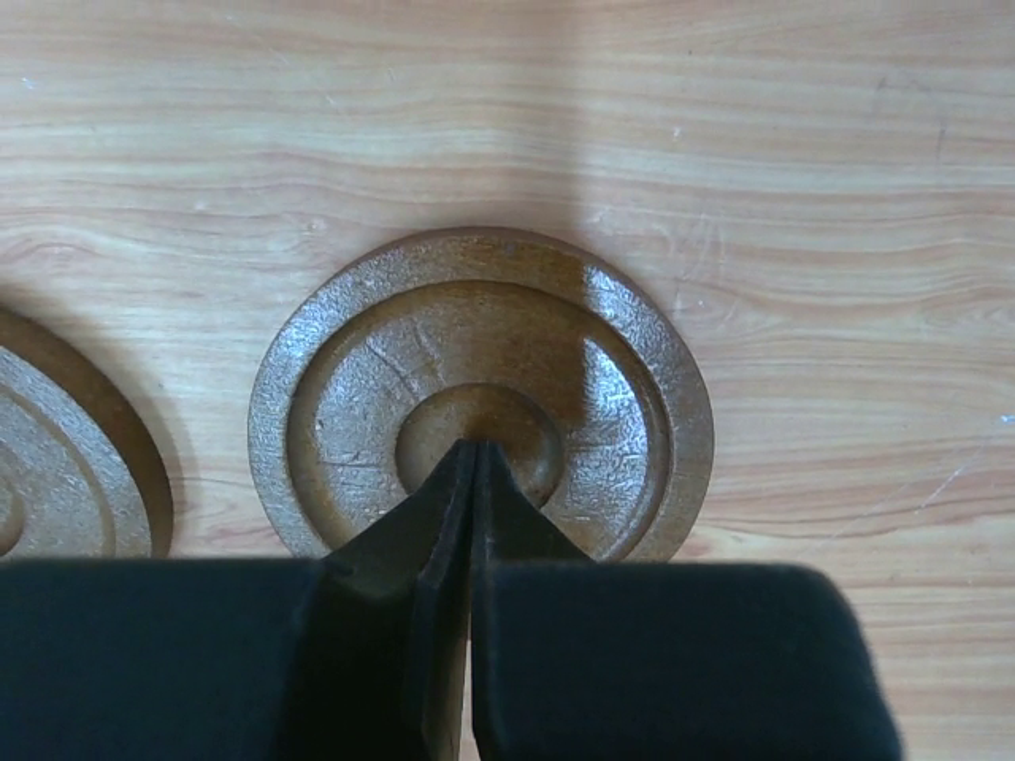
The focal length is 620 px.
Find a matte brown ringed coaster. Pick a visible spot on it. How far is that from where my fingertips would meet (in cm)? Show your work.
Where the fingertips would meet: pixel (476, 457), depth ≈ 14.9 cm
Matte brown ringed coaster: pixel (501, 336), depth ≈ 13.7 cm
Forward = object depth - fingertip depth = 13.7 - 14.9 = -1.2 cm
Right of the fingertips ≈ 0.6 cm
Down from the fingertips ≈ -2.8 cm
Distance = sqrt(forward^2 + right^2 + down^2) = sqrt((-1.2)^2 + 0.6^2 + (-2.8)^2) = 3.1 cm
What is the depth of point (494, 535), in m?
0.088
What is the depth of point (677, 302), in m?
0.140
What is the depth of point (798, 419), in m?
0.151
